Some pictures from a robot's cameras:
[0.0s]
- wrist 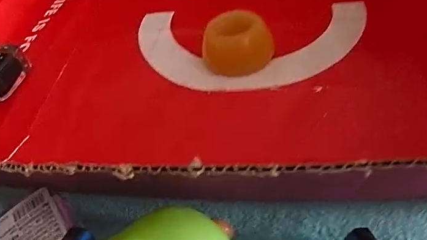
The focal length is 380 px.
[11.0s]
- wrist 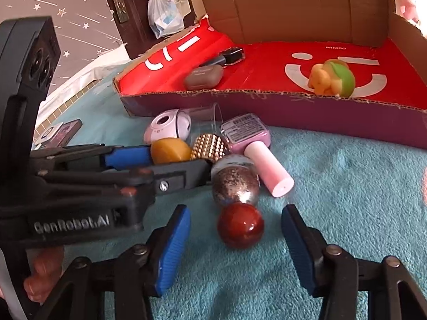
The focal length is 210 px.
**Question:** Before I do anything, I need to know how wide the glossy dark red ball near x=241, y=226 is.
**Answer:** ~2.5 centimetres.

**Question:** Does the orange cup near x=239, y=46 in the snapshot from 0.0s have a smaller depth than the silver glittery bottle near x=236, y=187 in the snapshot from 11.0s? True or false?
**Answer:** False.

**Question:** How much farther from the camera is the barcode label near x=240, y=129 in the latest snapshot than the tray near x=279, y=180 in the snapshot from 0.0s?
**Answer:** 6.3 centimetres.

